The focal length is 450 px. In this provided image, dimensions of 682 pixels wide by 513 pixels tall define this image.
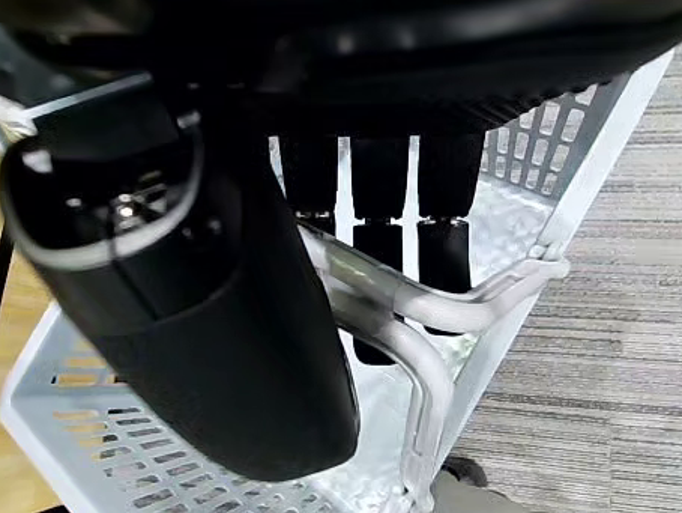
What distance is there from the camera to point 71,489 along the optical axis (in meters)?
0.278

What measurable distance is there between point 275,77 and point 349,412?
0.191 feet

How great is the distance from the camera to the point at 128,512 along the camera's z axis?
0.924ft

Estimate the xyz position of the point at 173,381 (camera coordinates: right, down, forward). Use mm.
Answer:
(-24, 18, 66)

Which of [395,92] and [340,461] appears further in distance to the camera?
[340,461]

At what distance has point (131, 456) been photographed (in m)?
0.325

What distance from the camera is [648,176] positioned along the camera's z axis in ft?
2.098

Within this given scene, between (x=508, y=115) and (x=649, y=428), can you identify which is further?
(x=649, y=428)

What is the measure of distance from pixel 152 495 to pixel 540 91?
0.339 meters

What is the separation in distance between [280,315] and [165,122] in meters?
0.029

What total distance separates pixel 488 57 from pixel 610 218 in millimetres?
678

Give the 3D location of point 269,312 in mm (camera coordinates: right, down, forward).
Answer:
(-10, 8, 64)

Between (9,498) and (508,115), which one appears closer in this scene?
(508,115)

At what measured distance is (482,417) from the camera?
594mm

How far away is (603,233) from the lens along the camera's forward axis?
63.0 cm

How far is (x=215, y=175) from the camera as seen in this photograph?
0.186ft

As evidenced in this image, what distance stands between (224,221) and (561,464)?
2.104 ft

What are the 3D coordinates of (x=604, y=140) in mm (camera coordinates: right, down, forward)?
(130, -57, 226)

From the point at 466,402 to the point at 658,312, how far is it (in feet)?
1.663

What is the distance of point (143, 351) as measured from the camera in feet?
0.203

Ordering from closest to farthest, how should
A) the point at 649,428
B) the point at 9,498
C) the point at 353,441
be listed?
the point at 353,441, the point at 9,498, the point at 649,428

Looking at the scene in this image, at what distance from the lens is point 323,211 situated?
123 mm

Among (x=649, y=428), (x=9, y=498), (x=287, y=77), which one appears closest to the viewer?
(x=287, y=77)
